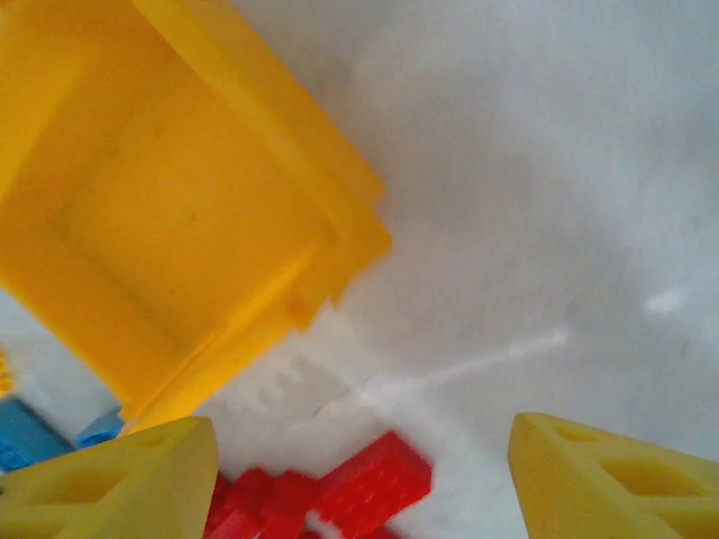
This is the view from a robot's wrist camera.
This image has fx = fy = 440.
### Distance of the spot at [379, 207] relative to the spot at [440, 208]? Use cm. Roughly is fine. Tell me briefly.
~3 centimetres

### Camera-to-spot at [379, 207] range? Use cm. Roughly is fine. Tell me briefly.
Looks like 19 centimetres.

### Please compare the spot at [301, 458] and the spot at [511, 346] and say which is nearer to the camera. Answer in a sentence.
The spot at [511, 346] is the nearer one.

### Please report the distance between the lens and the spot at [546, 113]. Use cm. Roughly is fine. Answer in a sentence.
It's 17 centimetres away.

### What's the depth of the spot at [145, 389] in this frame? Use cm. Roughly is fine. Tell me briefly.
Somewhere near 22 centimetres.

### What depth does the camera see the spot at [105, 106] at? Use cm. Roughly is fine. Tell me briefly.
Around 18 centimetres.

